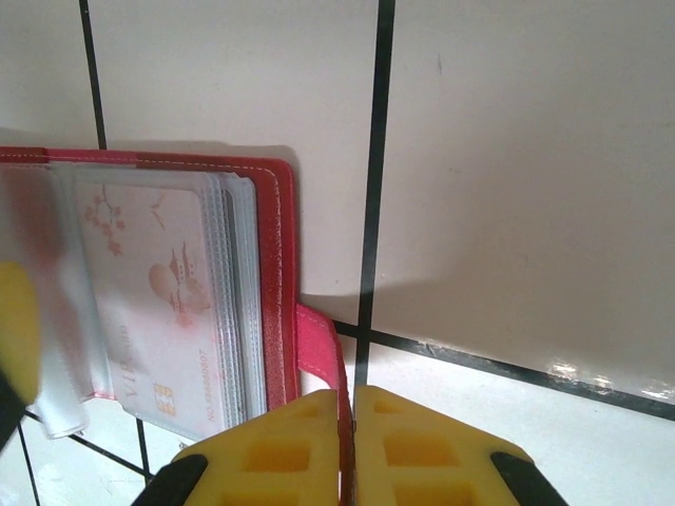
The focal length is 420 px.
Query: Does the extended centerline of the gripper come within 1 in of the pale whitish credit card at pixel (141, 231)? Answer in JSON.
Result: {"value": false}
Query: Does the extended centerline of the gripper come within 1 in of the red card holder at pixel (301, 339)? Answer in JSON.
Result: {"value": true}
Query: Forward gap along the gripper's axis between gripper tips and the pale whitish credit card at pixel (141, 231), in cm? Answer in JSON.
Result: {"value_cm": 5.2}
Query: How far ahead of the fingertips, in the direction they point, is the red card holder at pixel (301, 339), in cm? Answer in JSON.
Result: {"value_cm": 3.3}
